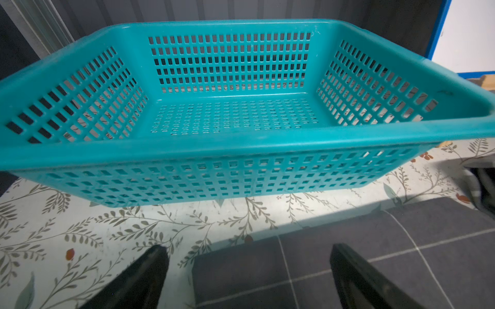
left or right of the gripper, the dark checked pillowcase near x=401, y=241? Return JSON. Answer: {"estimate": "right"}
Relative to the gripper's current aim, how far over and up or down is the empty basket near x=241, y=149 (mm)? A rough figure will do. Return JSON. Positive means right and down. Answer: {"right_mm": -3, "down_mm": -52}
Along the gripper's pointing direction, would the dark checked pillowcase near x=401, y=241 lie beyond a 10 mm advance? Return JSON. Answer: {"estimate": true}
